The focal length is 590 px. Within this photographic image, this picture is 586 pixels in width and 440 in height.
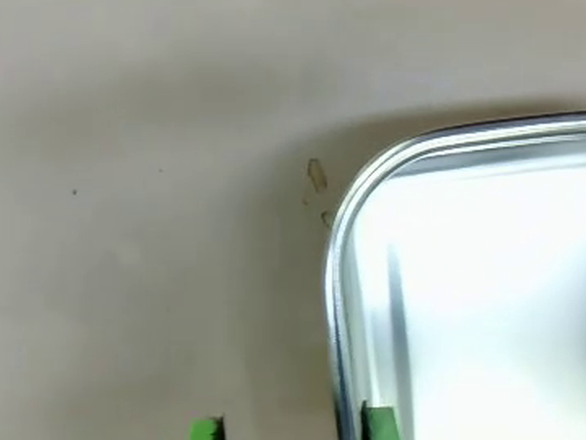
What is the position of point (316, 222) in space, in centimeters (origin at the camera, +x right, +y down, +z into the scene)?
(0.7, 0.1, 17.6)

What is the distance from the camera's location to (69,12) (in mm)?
163

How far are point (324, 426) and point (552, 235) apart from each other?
0.098m

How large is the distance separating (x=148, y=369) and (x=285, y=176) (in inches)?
2.89

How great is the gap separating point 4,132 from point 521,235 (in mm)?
166

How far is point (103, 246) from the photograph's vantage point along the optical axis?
0.172 m

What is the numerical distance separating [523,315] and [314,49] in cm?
10.8

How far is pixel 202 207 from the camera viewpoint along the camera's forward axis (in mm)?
173

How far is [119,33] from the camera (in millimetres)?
165

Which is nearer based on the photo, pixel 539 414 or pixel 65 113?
pixel 65 113

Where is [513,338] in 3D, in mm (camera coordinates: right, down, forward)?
(74, 38, 185)

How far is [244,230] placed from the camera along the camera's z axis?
17.5 cm

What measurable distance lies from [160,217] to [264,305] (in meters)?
0.041

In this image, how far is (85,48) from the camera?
0.165m

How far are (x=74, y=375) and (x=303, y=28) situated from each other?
12.9 cm

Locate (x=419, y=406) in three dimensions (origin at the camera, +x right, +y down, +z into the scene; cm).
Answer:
(4.2, 6.1, 18.5)

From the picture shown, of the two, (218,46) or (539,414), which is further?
(539,414)

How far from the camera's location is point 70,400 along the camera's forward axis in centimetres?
17.7

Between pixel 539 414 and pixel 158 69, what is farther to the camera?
pixel 539 414

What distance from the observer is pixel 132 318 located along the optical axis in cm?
17.5

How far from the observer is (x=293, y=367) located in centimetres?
18.1
